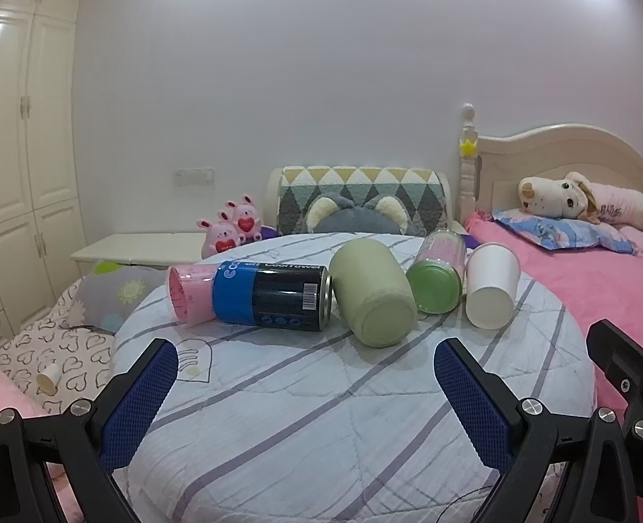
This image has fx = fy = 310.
Operator: The spot at (x=350, y=293) to the spot at (x=304, y=50), how far? Report lengths in inches.
Robot: 49.7
Operator: Which is the closer of the two, the spot at (x=242, y=52) or the spot at (x=433, y=465)?
Robot: spot at (x=433, y=465)
Operator: From this vantage point, how far off is the spot at (x=376, y=69)? Report lengths in inches.
Robot: 44.1
Operator: Tell me if the spot at (x=350, y=293) is nearer to the camera than 20 inches.
Robot: Yes.
Operator: What's the camera's distance to the spot at (x=305, y=163)? Report lengths in inches.
Robot: 52.0
Operator: Roughly how far is the spot at (x=433, y=465) from the spot at (x=305, y=163) in the actual scene? Report lengths in inches.
Robot: 51.2
Operator: Camera distance of the spot at (x=304, y=50)? Report lengths in inches.
Robot: 44.1
Operator: I want to know how far the spot at (x=247, y=312) is from the camera. Report lengths in inches.
Robot: 11.4
